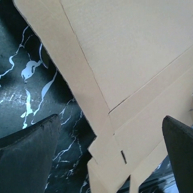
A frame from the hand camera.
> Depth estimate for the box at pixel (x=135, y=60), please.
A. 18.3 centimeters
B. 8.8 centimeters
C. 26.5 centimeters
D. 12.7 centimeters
C.
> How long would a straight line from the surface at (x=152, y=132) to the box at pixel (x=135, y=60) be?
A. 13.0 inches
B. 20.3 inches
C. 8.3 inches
C.
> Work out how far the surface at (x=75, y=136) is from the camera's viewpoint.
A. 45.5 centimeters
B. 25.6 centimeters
B.
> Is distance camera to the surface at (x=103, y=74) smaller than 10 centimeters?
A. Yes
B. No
B.
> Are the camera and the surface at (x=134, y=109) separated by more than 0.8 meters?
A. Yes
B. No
B.
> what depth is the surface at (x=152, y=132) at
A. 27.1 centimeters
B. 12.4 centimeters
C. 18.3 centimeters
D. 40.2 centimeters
D.
